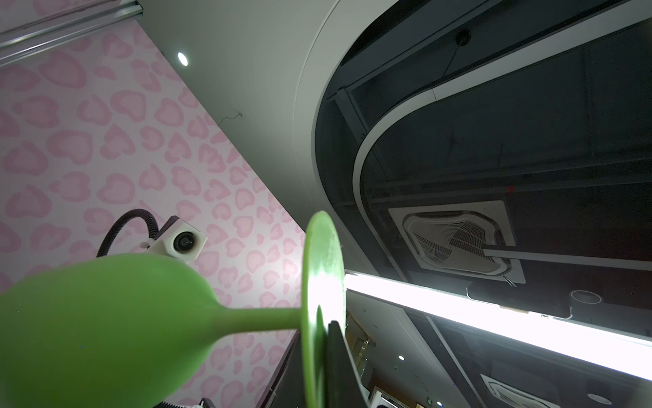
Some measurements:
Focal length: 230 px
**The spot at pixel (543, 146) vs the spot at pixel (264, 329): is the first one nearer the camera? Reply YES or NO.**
NO

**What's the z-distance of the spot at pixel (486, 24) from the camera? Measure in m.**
about 1.49 metres

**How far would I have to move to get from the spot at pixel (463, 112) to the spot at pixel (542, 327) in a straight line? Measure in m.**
about 1.84 metres

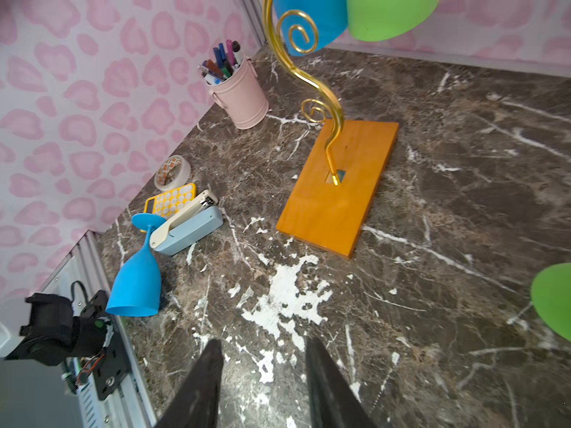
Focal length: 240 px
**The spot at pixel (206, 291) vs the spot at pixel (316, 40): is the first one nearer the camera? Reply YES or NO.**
NO

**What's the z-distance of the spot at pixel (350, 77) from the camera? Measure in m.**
about 0.50 metres

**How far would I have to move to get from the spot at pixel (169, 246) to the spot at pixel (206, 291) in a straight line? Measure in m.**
about 0.11 metres

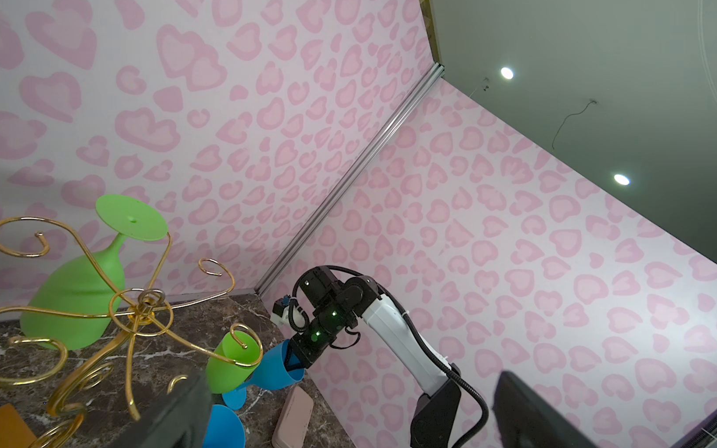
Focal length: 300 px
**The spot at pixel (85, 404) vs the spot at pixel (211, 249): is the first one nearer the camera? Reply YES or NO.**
YES

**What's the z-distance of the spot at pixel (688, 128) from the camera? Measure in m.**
about 1.83 metres

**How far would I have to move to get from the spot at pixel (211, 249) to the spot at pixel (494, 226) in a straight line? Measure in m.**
about 0.79 metres

